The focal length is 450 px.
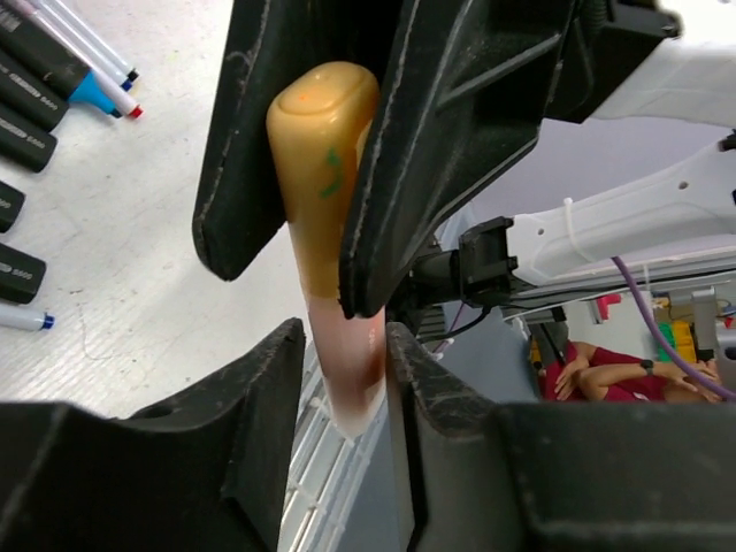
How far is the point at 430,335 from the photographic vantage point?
58.8 cm

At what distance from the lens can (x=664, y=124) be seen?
0.62 metres

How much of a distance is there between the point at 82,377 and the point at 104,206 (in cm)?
10.1

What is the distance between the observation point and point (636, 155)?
0.66 metres

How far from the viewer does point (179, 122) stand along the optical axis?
12.85 inches

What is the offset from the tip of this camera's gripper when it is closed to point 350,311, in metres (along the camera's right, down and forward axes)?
(0.004, -0.012, -0.079)

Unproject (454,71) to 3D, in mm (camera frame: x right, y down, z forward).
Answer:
(15, -34, 73)

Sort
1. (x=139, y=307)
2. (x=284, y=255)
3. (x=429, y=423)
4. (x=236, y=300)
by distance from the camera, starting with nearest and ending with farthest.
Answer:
1. (x=429, y=423)
2. (x=139, y=307)
3. (x=236, y=300)
4. (x=284, y=255)

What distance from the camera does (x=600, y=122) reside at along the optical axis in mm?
645

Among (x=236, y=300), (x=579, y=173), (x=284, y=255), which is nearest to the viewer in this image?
(x=236, y=300)

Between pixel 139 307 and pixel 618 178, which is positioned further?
pixel 618 178

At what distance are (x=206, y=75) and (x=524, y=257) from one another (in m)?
0.33

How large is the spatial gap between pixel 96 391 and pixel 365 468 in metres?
0.27

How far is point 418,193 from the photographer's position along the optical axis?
0.08 meters

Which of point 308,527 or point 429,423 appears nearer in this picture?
point 429,423

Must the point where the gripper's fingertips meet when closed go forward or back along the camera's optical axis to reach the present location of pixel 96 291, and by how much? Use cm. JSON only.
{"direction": "forward", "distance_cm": 10.8}

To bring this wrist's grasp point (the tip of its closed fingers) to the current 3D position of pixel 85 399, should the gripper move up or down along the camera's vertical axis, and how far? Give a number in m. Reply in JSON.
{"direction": "down", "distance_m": 0.048}

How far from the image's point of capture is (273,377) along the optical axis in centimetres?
9.7

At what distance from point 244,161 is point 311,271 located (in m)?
0.03

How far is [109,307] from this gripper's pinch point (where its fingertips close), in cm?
18.1

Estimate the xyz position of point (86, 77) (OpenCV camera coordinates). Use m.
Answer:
(-0.158, -0.117, 0.259)

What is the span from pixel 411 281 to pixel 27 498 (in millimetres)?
523

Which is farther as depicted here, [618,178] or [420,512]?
[618,178]

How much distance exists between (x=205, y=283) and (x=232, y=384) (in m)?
0.24

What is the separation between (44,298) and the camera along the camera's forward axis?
0.23 meters

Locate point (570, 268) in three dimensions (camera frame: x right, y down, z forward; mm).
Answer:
(206, -11, 437)

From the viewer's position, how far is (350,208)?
0.215 feet
